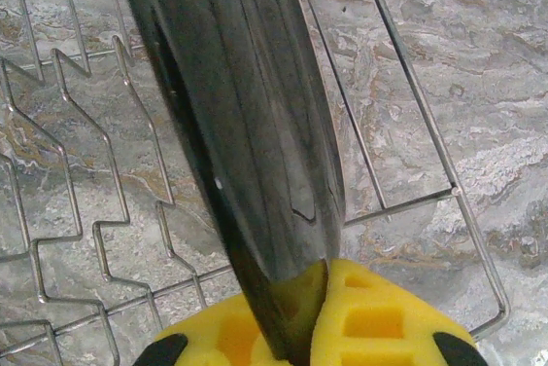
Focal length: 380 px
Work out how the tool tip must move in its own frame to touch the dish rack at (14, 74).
left by 18.7 cm / up by 1.1 cm / forward by 17.0 cm
